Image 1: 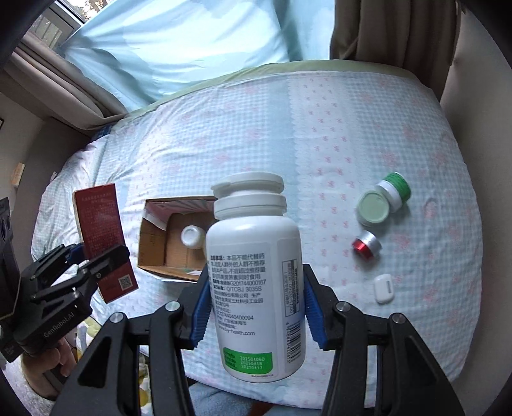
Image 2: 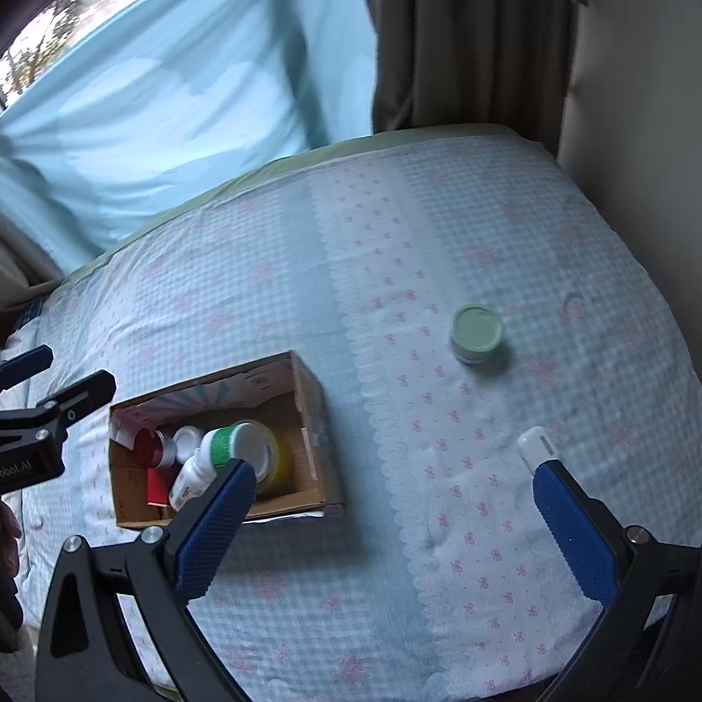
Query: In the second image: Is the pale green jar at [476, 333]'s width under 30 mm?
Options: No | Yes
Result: No
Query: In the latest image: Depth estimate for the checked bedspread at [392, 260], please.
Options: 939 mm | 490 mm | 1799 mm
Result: 490 mm
